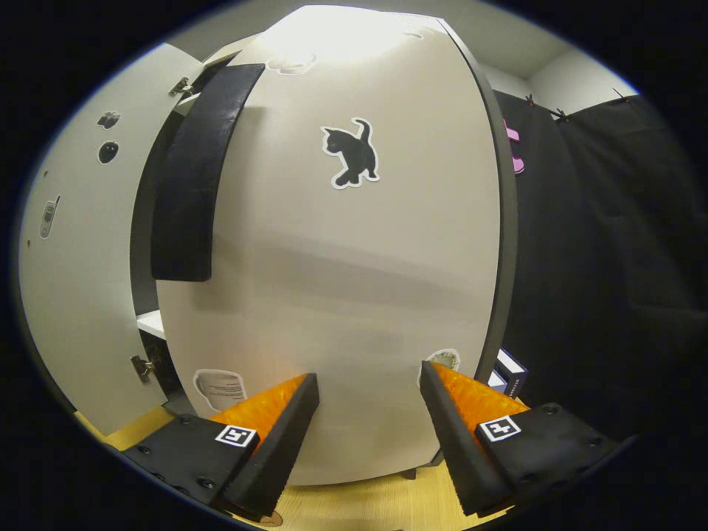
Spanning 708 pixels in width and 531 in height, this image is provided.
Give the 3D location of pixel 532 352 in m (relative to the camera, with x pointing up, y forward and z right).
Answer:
(-0.353, 0.620, 0.644)

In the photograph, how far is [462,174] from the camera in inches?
5.74

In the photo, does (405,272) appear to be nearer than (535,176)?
Yes

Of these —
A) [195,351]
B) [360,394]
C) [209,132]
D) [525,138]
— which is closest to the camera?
[209,132]

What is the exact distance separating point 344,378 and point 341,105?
0.694 feet

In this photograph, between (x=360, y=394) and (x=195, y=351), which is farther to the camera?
(x=360, y=394)

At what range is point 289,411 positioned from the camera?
3.72 inches

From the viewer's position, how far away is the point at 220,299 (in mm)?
126

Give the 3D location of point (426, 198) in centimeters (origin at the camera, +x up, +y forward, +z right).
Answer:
(5.0, 14.2, 4.7)

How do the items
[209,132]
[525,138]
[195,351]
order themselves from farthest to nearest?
[525,138] > [195,351] > [209,132]

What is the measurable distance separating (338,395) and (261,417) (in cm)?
7.5

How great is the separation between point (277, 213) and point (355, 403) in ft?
0.519

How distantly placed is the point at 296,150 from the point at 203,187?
6.0 centimetres

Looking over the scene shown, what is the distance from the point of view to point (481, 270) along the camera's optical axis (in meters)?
0.156

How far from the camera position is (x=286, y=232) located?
0.129 metres

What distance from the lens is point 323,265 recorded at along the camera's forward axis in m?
0.135

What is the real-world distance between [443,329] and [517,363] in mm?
338

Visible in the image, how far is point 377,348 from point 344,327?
29 millimetres

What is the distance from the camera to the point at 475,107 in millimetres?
144

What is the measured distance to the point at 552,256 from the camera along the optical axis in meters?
0.595

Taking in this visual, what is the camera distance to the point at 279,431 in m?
0.075

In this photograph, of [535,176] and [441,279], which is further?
[535,176]

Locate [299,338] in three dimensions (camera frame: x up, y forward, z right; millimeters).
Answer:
(-51, 137, -34)
